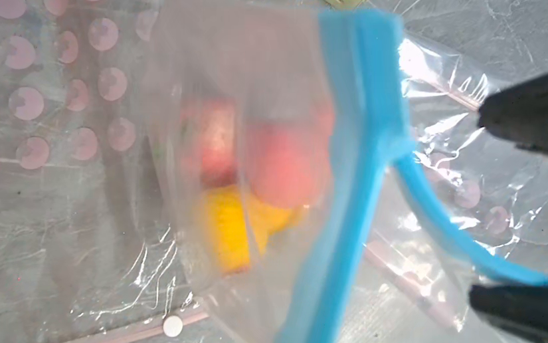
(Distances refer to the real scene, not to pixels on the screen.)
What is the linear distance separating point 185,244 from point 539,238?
1.155 feet

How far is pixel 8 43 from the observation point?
15.16 inches

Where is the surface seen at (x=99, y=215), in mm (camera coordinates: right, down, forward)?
(-149, 32, 398)

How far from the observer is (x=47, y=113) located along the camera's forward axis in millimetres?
394

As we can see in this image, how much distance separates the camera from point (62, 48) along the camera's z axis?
39.5cm

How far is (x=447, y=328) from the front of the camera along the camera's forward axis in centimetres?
43.5

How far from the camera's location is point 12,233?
0.389m

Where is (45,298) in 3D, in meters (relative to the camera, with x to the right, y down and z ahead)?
(-0.187, 0.095, 0.391)

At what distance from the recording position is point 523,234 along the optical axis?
1.476 feet

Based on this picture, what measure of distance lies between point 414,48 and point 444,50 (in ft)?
0.108

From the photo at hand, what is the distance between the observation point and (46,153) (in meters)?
0.393

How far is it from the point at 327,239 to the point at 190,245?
342mm

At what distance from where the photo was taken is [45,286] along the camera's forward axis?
1.283 ft

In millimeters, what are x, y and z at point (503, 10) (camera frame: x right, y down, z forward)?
(250, -165, 458)

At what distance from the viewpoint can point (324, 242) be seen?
75 mm
